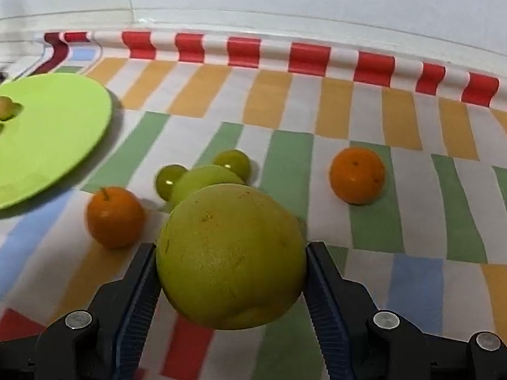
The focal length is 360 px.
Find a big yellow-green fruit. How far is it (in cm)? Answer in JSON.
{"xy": [231, 251], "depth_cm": 9.6}
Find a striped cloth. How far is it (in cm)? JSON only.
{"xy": [492, 227], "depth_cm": 22.9}
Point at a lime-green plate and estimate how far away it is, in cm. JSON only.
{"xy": [64, 113], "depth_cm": 34.7}
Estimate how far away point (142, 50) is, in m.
0.443
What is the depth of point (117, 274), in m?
0.217
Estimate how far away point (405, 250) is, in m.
0.223
